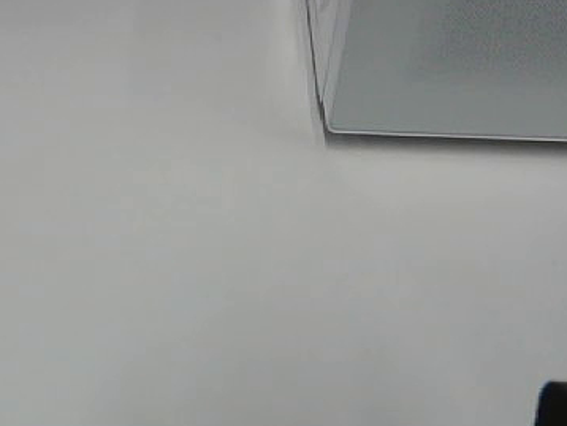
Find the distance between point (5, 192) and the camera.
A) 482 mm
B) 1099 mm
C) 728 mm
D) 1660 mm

A

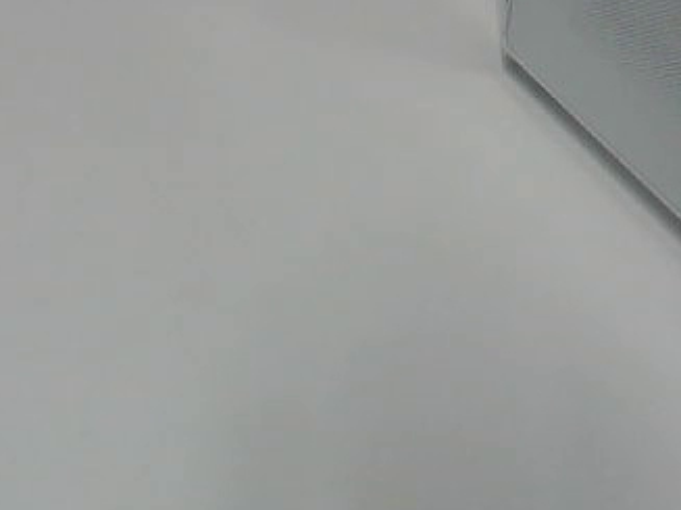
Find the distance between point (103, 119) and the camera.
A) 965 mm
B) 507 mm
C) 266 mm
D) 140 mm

B

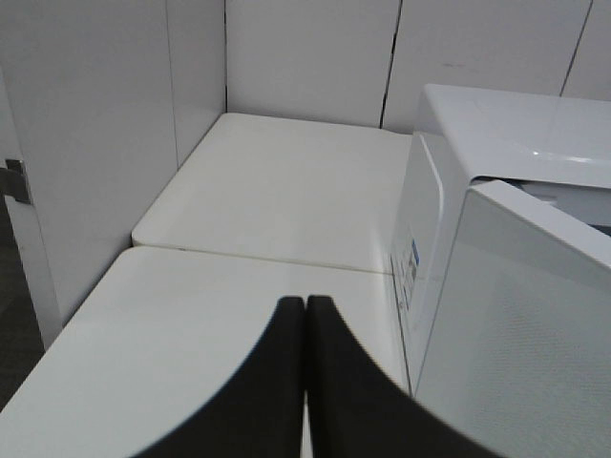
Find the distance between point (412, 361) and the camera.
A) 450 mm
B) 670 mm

A

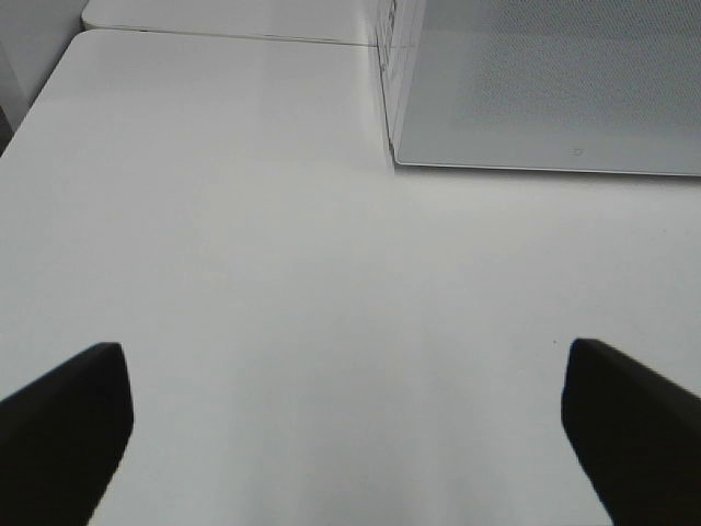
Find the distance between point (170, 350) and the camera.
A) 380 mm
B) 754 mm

A

